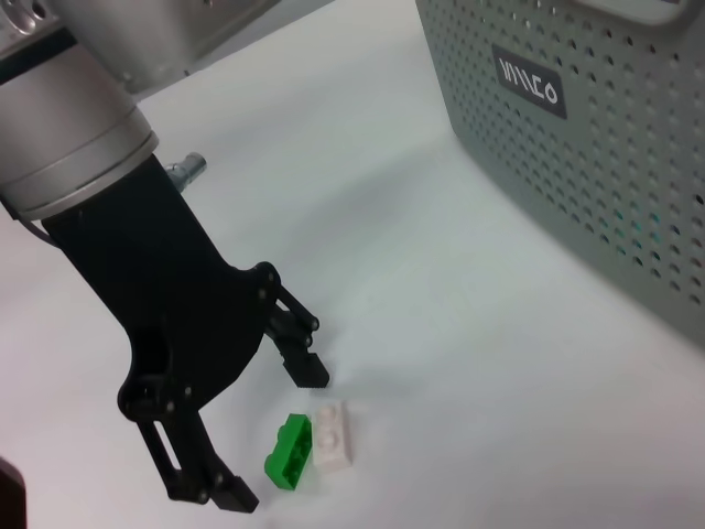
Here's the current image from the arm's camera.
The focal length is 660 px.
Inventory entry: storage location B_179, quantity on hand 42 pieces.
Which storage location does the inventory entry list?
The storage location listed is B_179.

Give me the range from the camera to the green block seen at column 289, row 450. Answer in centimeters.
31

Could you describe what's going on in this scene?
A black robotic gripper reaches down over a white surface toward two small toy bricks, one green and one white, lying side by side. A grey perforated plastic basket with a dark label stands at the upper right.

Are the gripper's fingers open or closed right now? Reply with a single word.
Open

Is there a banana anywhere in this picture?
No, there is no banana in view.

